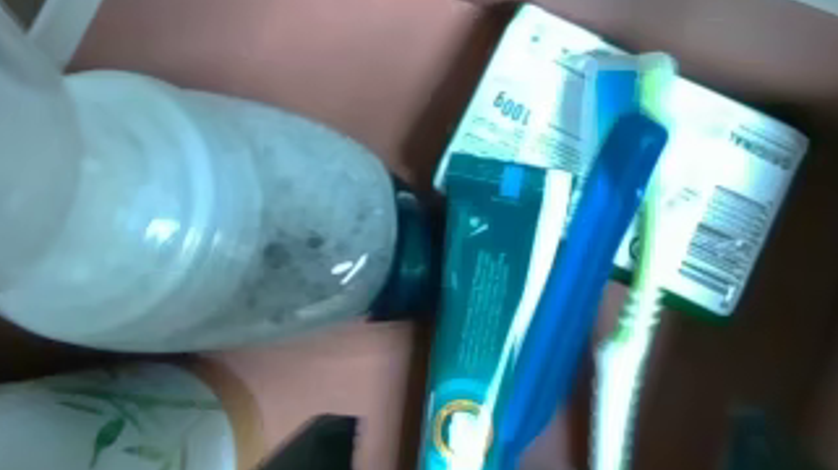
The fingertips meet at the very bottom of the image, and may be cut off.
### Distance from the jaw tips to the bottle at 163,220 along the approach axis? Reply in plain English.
Depth-wise, along the approach, the bottle at 163,220 lies in front of the fingers by 34 millimetres.

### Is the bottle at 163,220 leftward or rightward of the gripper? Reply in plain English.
With the gripper as reference, the bottle at 163,220 sits to the left.

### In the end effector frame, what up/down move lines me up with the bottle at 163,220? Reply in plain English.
Viewed through the wrist-mounted camera, the bottle at 163,220 is displaced vertically from the gripper's boresight by 10 millimetres up.

